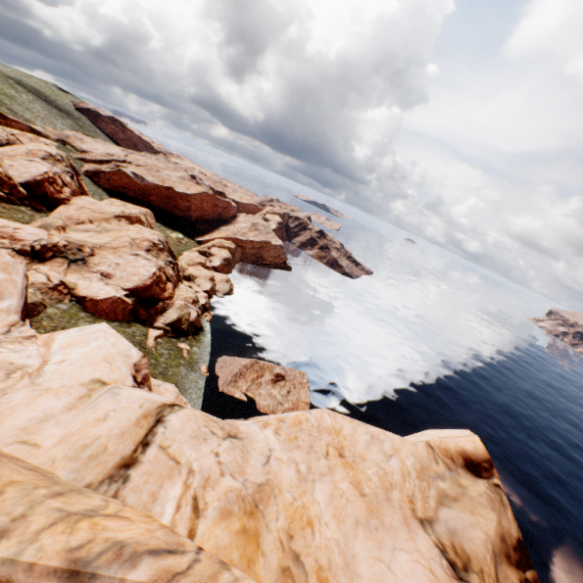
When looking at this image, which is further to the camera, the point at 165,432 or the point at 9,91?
the point at 9,91

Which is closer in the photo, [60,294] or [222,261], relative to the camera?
[60,294]

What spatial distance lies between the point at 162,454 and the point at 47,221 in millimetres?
46540

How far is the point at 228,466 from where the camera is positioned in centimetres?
839

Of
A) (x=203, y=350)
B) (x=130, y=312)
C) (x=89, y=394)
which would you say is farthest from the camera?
(x=203, y=350)

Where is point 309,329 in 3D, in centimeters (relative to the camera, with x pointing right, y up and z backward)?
(353, -771, -6282)

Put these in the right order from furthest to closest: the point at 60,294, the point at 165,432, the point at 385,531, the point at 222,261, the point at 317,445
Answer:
1. the point at 222,261
2. the point at 60,294
3. the point at 317,445
4. the point at 385,531
5. the point at 165,432

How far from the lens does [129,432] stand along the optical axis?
25.6ft

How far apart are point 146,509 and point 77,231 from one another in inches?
2021

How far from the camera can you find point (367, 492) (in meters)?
10.2

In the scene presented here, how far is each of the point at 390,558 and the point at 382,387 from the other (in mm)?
48753

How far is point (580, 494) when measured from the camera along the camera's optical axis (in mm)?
49683

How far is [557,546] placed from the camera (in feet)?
126

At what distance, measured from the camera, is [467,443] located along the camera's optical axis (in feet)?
49.1

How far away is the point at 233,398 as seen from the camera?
3874 cm

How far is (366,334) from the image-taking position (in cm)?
7195

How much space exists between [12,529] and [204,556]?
286 cm

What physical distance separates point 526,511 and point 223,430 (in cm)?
5184

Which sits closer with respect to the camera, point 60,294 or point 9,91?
point 60,294

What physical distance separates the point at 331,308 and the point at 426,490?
66625 mm

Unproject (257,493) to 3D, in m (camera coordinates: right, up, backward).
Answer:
(-0.88, -5.17, -8.08)

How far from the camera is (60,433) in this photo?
26.8 ft

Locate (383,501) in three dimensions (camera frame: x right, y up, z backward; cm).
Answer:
(294, -670, -1007)
